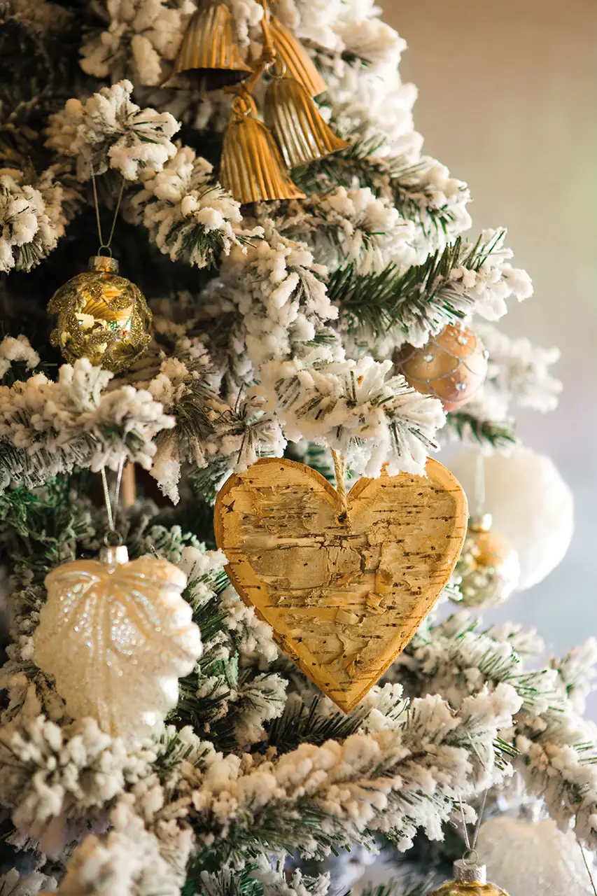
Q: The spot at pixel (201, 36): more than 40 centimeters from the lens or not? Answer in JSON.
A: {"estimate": true}
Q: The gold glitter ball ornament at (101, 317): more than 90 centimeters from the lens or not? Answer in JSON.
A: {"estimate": false}
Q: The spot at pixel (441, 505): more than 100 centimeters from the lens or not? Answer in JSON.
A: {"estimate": false}
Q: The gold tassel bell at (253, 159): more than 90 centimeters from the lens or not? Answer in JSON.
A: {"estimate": false}
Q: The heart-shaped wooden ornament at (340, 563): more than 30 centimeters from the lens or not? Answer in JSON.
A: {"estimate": true}
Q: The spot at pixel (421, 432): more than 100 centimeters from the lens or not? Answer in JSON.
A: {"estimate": false}
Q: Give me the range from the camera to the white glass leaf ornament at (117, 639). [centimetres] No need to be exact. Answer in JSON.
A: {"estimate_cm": 55}
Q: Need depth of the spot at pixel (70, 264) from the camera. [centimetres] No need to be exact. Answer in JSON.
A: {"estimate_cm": 76}
